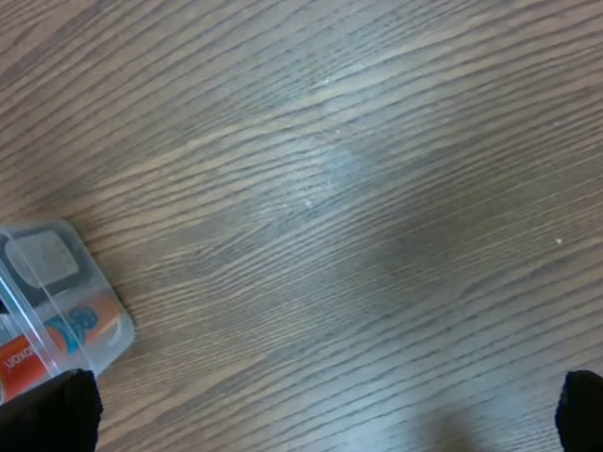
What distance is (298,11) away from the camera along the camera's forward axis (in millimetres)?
319

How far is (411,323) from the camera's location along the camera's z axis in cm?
34.4

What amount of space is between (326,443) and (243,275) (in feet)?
0.476

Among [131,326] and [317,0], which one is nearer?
[317,0]

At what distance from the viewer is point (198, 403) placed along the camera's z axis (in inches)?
14.98

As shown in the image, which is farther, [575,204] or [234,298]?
[234,298]

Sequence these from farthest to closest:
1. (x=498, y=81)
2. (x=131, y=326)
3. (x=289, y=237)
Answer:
(x=131, y=326), (x=289, y=237), (x=498, y=81)

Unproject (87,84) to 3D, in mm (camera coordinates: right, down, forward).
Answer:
(-153, -102, 350)

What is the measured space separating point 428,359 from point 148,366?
214 mm

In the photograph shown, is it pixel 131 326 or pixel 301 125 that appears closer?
pixel 301 125

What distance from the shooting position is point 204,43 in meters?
0.332

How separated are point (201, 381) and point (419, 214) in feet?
0.683

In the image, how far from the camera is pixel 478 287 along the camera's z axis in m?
0.332

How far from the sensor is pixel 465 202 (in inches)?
12.74

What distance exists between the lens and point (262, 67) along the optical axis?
329 millimetres

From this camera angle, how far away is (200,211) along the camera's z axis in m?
0.353

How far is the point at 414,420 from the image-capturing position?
356 mm

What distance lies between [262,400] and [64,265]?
17.4 cm

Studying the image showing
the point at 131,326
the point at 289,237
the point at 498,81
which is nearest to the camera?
the point at 498,81

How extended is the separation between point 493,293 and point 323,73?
0.191 metres

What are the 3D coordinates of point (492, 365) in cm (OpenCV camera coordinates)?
(13.7, 10.0, 34.0)

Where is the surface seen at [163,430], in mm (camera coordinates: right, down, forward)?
(-110, 163, 389)

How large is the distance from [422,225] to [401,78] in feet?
0.328
